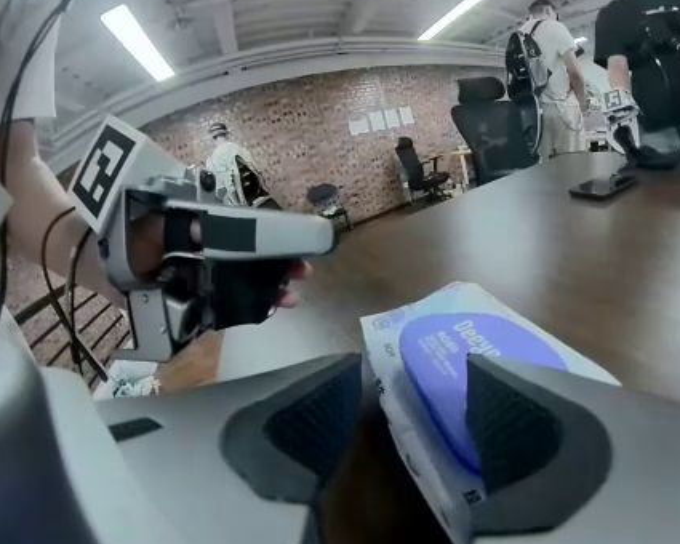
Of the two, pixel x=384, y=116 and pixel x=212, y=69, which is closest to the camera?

Pixel x=212, y=69

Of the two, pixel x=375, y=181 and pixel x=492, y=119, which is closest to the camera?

Pixel x=492, y=119

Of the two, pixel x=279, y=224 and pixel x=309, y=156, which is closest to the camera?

Pixel x=279, y=224

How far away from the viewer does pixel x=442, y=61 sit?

3.00 m

